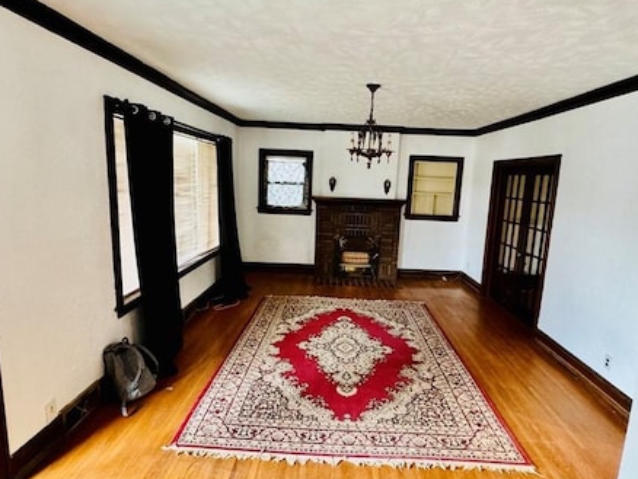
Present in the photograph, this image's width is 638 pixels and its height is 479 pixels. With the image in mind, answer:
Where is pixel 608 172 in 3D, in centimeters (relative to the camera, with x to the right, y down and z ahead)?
(230, -53, 309)

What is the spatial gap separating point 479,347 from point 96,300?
10.8ft

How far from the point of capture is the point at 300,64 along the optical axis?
9.30 feet

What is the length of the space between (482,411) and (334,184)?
13.0 ft

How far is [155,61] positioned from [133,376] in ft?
7.41

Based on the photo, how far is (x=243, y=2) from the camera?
1.85 m

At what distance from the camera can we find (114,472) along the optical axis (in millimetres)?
2150

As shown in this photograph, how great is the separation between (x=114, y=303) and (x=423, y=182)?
4.73 metres

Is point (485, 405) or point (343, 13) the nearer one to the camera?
point (343, 13)

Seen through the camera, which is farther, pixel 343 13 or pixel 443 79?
pixel 443 79

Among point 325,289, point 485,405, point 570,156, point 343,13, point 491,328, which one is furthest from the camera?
point 325,289

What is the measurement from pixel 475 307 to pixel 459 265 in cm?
145

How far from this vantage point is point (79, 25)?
2274 mm

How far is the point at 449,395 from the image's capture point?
295cm

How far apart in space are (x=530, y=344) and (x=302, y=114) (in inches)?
147

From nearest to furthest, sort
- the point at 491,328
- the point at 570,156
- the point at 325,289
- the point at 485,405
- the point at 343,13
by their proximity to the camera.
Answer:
the point at 343,13
the point at 485,405
the point at 570,156
the point at 491,328
the point at 325,289

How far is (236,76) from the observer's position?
3279 mm

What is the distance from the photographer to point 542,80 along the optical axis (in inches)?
118

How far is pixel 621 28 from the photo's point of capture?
76.9 inches

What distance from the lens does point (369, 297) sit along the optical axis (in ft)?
17.2

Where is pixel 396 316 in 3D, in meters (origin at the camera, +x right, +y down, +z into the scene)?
(0.90, 0.89, 4.54)

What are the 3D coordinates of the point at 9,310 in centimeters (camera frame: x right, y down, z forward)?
(-147, 34, 193)

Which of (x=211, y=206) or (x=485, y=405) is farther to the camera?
(x=211, y=206)
